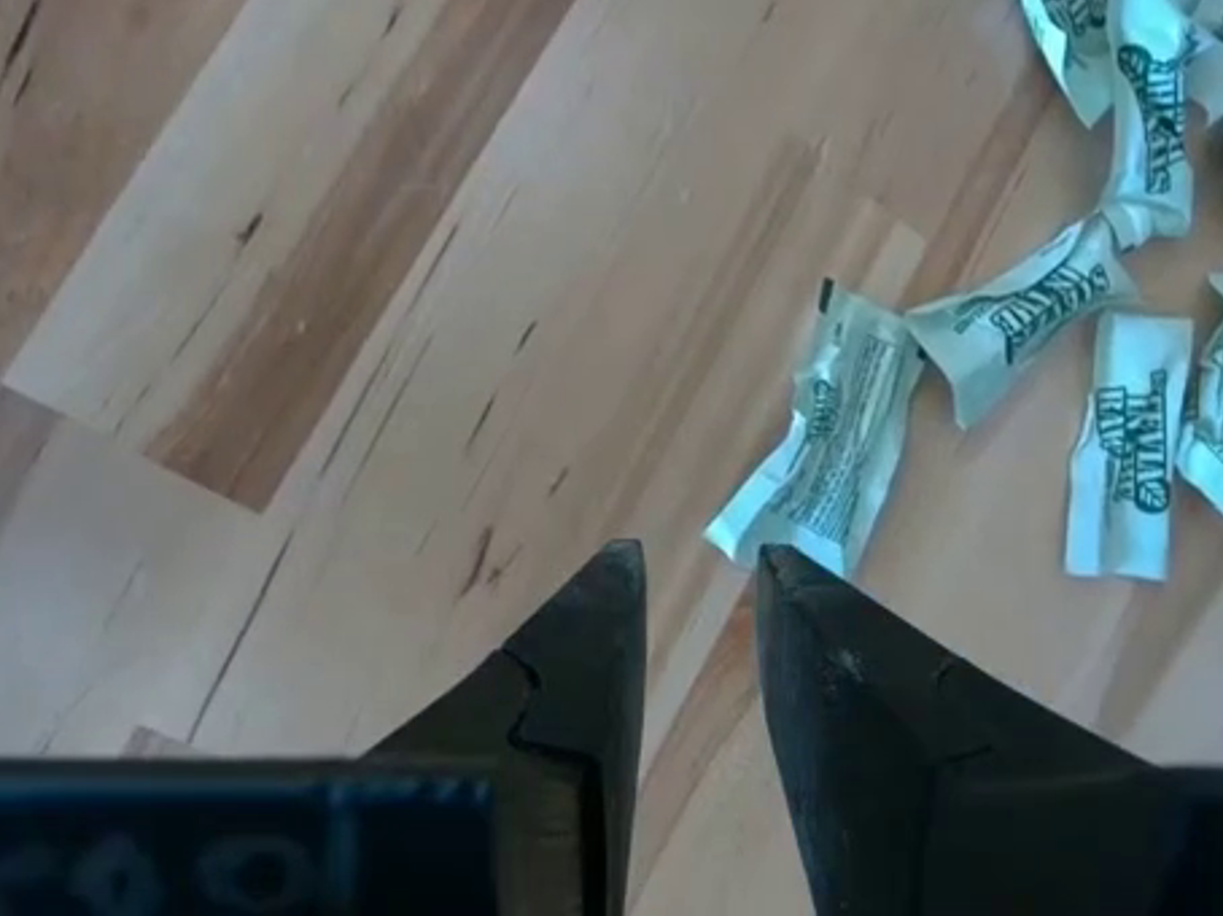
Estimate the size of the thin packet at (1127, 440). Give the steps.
Physical size ≈ 6.1 cm
Opposite edges: (1113, 573), (1141, 316)
Apparent size = √((1141 - 1113)² + (573 - 316)²) = 259 px
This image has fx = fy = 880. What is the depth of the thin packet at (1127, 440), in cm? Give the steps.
Distance = focal length · physical size / apparent size = 880 · 6.1 / 259 = 20.7 cm
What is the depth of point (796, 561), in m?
0.101
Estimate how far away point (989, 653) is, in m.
0.199
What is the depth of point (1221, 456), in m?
0.204
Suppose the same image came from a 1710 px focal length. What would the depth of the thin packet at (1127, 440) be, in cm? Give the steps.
Distance = focal length · physical size / apparent size = 1710 · 6.1 / 259 = 40.3 cm
